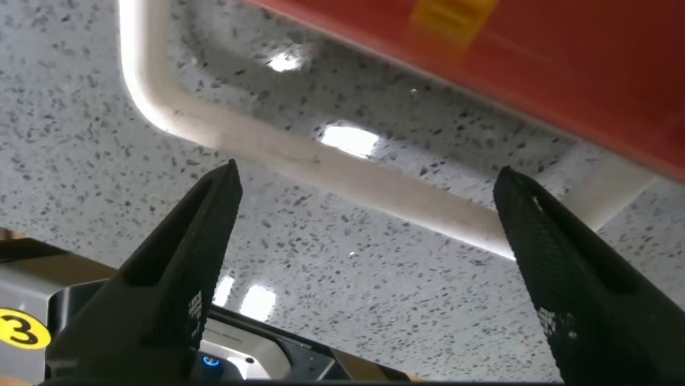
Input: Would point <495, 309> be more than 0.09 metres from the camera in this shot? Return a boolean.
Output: true
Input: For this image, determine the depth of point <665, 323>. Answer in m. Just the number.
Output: 0.067
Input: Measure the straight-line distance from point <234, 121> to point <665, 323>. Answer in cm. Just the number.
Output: 12.5
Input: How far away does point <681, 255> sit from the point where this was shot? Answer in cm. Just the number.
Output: 15.5
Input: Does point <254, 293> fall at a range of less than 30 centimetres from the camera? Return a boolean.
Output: true
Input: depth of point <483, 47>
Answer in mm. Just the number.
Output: 116
